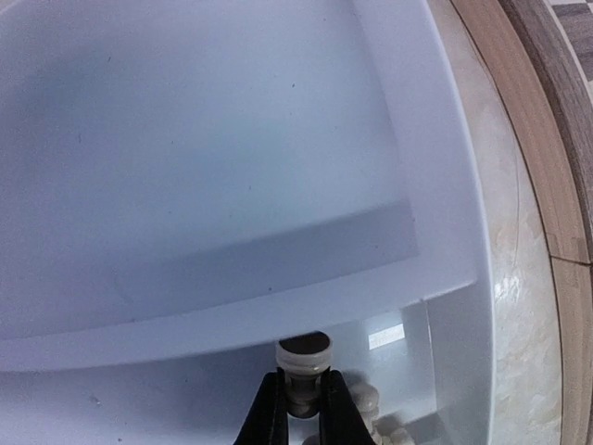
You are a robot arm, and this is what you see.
> Depth reading at the spot at pixel (150, 432)? Answer in mm.
about 99mm
> Could you tell me how far apart the spot at pixel (503, 158) and the spot at pixel (458, 307) really are? Answer in mm.
about 55mm
> Please tell me the depth of the spot at pixel (503, 158) as seen from the camera. Answer in mm.
about 100mm
> What depth would a depth sensor at the camera report for the spot at pixel (458, 307)? Answer in mm.
about 102mm
